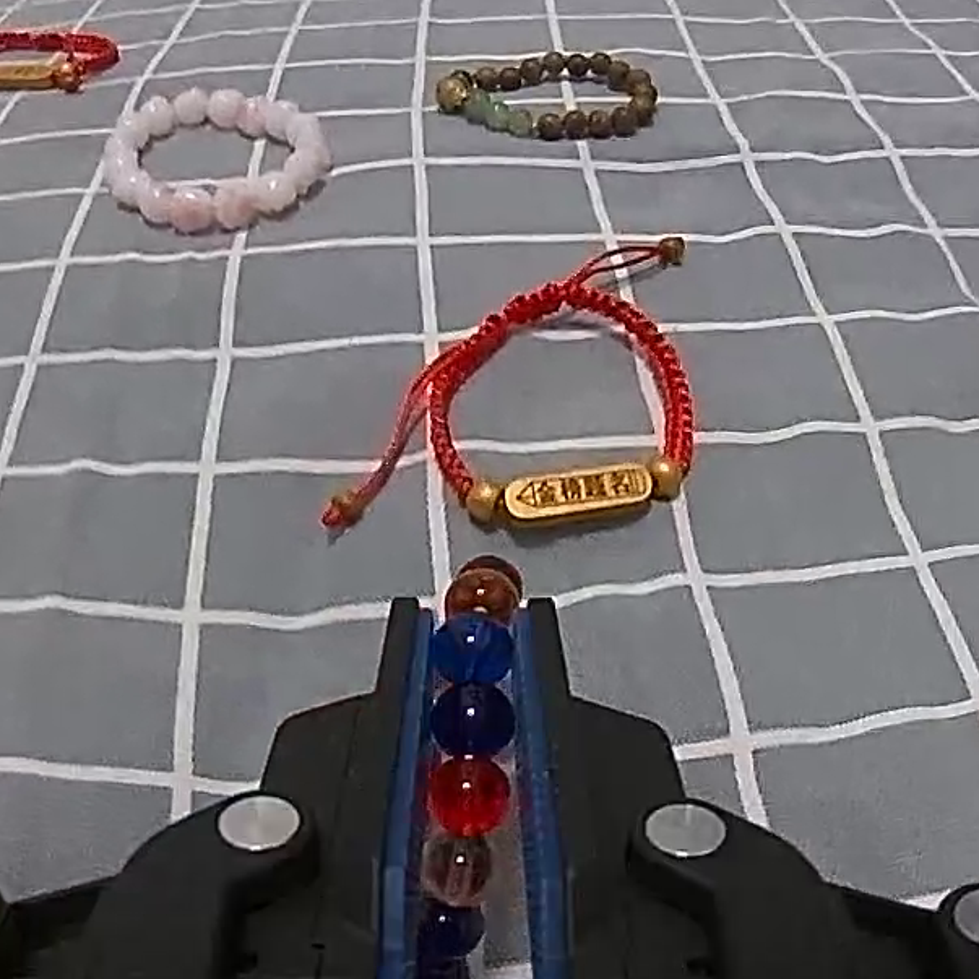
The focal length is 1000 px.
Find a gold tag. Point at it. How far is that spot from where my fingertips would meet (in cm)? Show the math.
Where the fingertips would meet: pixel (490, 661), depth ≈ 12.9 cm
Gold tag: pixel (603, 491), depth ≈ 19.6 cm
Forward = object depth - fingertip depth = 19.6 - 12.9 = 6.7 cm
Right of the fingertips ≈ 2.3 cm
Down from the fingertips ≈ -1.6 cm
Distance = sqrt(forward^2 + right^2 + down^2) = sqrt(6.7^2 + 2.3^2 + (-1.6)^2) = 7.3 cm
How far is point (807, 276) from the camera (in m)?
0.253
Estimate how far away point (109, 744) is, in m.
0.158
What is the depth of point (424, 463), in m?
0.208
